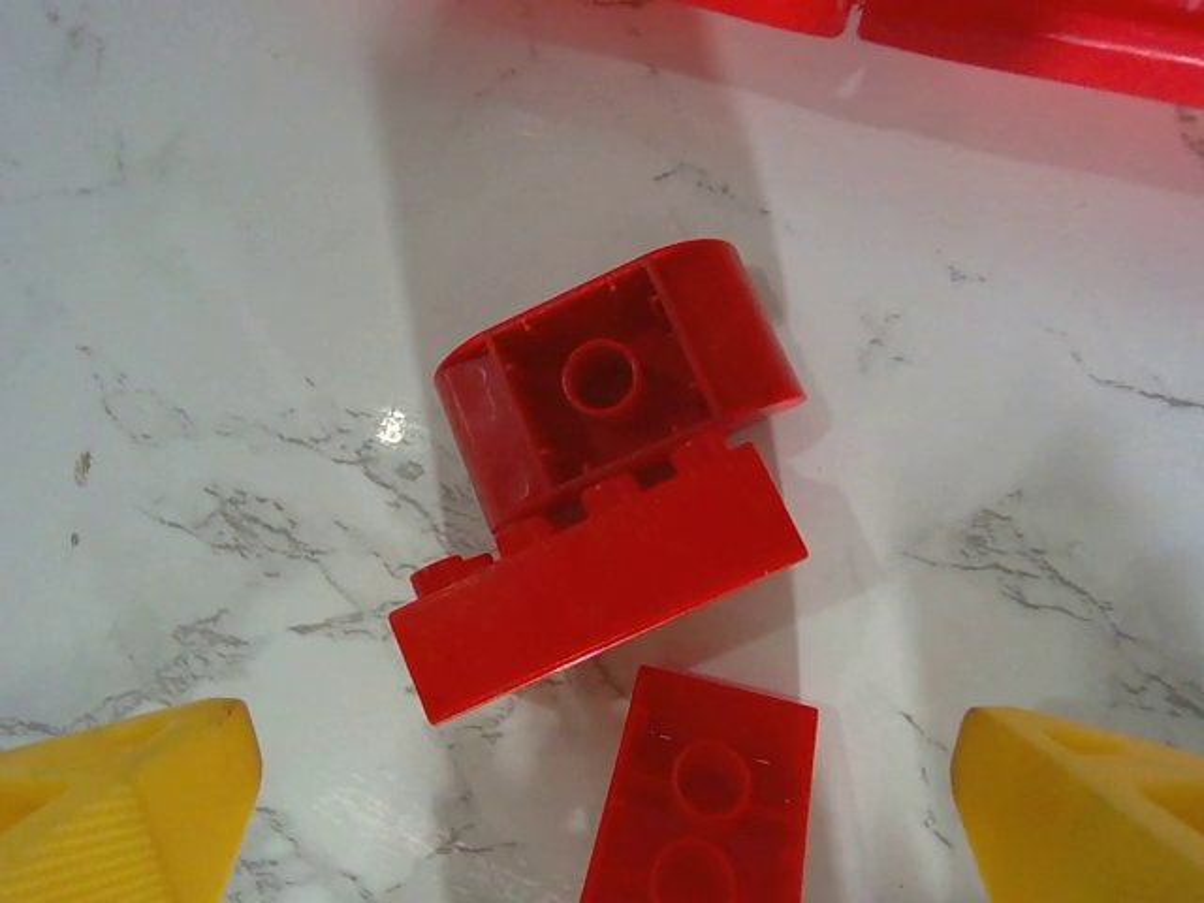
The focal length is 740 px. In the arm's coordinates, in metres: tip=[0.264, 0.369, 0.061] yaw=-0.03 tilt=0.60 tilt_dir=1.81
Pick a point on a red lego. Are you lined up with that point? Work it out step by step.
Red lego: at (708, 804)
Spot straight below the gripper: (645, 693)
Offset right in the image ≈ 0.012 m
Offset up in the image ≈ -0.017 m
Image right, in the arm's axes = (cos(yaw), sin(yaw)) = (cos(-0.03), sin(-0.03)) = (1.000, -0.030)
Image up, in the arm's axes = (-sin(yaw), cos(yaw)) = (0.030, 1.000)
Move = offset right × image right + offset up × image up = 0.012 × (1.000, -0.030) + (-0.017) × (0.030, 1.000) = (0.011, -0.017) m
New position = tip + move = (0.264, 0.369) + (0.011, -0.017) = (0.275, 0.352) m
Distance to move = √(0.011² + (-0.017)²) = 0.02025 m
Lined up (within 0.02 m)? 0.02025 ≥ 0.02, so no
